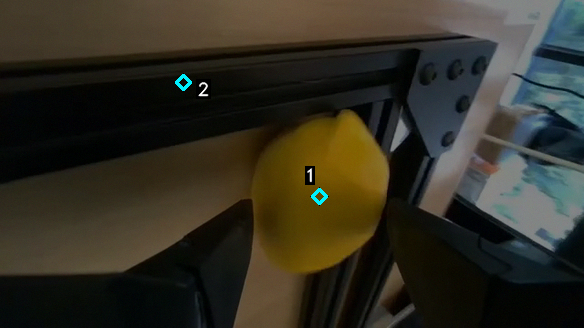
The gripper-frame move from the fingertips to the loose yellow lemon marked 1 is 2 mm to the left, 10 mm up and 5 mm back.
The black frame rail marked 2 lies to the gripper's left.
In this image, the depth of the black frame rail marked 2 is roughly 81 mm.
